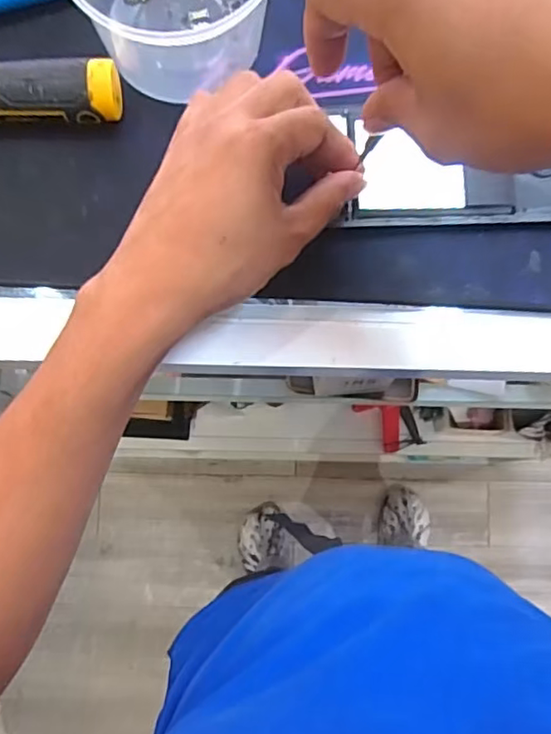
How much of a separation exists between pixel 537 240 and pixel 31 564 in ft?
1.10

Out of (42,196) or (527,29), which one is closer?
(527,29)

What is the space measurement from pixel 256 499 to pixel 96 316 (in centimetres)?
111.9

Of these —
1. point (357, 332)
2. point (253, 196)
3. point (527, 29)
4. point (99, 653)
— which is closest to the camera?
point (527, 29)

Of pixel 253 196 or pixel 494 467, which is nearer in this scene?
pixel 253 196

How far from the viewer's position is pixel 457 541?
1365 mm

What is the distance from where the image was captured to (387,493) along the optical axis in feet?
4.50

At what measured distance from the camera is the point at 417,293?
0.35m

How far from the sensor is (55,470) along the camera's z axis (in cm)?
28.7

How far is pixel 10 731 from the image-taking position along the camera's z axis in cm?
126.0

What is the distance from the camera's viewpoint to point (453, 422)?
1.04m

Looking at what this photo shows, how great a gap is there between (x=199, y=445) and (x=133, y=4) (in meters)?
0.83

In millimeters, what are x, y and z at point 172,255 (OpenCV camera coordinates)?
(-50, -52, 288)

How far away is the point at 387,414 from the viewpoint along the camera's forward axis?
108.8cm

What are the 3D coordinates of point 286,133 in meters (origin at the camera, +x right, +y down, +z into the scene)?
(0.005, -0.109, 0.292)

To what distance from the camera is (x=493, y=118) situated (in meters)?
0.19

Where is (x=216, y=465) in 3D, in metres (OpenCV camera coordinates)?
(-0.138, 0.238, 1.372)

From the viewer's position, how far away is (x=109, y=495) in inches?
52.78

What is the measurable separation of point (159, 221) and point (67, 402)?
0.10 metres

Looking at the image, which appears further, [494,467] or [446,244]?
[494,467]

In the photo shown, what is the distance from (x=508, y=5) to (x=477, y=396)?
2.233 ft

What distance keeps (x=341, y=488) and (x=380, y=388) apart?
684mm

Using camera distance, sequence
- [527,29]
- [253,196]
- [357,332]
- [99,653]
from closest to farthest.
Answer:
1. [527,29]
2. [253,196]
3. [357,332]
4. [99,653]
